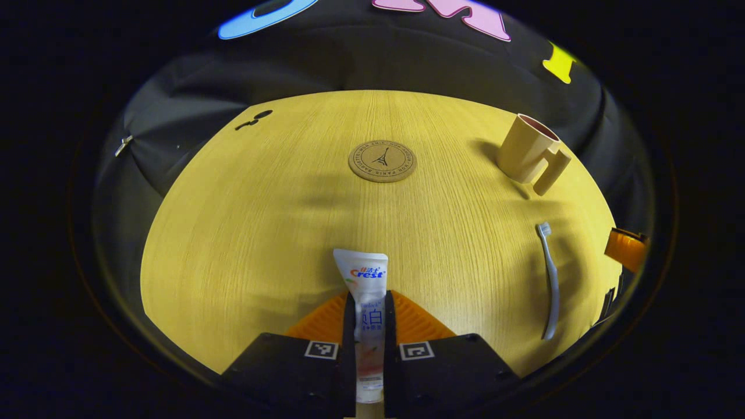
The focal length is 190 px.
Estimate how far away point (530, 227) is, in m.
0.187
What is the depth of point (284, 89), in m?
0.390
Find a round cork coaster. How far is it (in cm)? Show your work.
Pixel: (381, 159)
Opposite edges: (348, 161), (416, 161)
Span in the image = 416 - 348 = 68 px
Real span ≈ 9.3 cm
Depth = focal length × real span / span in the image = 190 × 9.3 / 68 = 26.0 cm
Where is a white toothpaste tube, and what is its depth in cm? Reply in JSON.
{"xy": [363, 266], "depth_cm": 12.3}
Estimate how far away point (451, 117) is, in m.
0.339
